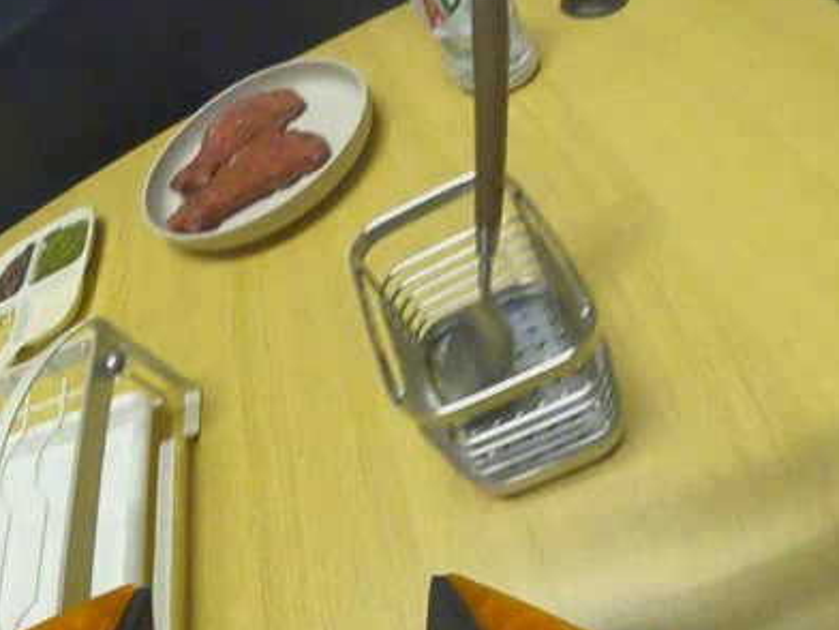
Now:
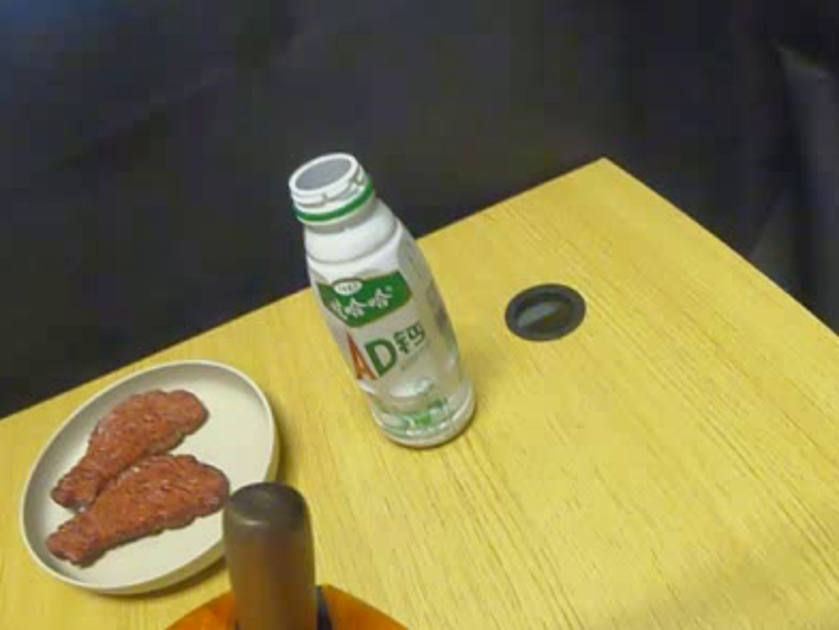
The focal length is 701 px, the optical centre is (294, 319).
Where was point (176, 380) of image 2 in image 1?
[276, 81]
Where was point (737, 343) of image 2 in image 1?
[765, 22]
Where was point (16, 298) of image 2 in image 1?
[128, 56]
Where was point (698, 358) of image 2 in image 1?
[733, 32]
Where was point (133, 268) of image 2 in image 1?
[232, 18]
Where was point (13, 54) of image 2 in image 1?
out of view
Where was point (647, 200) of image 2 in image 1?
out of view
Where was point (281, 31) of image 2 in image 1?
out of view
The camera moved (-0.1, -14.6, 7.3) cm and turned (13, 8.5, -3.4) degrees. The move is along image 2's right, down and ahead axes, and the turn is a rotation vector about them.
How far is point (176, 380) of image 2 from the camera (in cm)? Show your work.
Match in image 1: (276, 81)
Lens distortion: too large to triangulate
Depth by eye ~ 54.0 cm
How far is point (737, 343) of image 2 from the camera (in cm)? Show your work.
Match in image 1: (765, 22)
Lens distortion: too large to triangulate
Depth by eye ~ 38.8 cm
